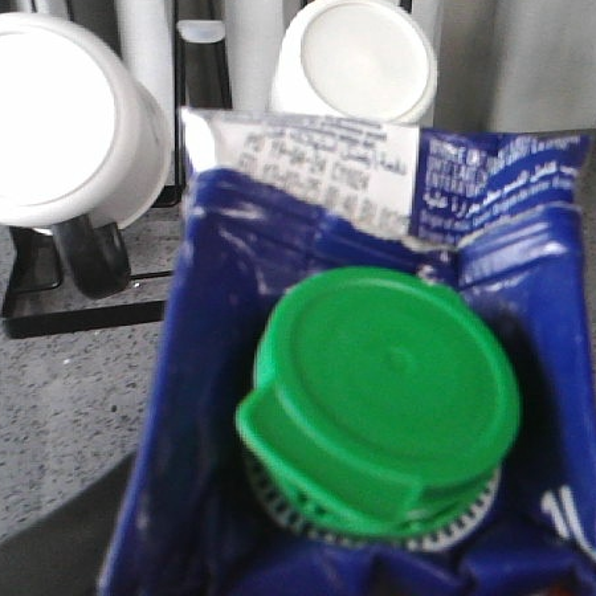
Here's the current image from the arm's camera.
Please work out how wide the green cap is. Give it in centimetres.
Approximately 3.1 cm.

